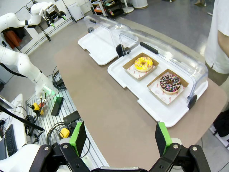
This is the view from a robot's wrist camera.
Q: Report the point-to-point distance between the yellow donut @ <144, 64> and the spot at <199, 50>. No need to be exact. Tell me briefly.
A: Straight line: 1.6 metres.
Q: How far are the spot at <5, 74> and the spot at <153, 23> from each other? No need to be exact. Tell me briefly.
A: 4.5 metres or so.
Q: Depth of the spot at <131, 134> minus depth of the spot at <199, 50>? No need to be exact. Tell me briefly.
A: Looks like -1.2 metres.
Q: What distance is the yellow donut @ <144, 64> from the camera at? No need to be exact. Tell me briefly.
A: Roughly 0.6 metres from the viewpoint.
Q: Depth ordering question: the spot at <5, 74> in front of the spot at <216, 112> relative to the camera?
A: no
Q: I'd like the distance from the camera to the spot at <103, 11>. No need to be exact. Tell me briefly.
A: I'd estimate 2.8 metres.
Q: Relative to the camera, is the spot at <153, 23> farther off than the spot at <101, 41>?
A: yes
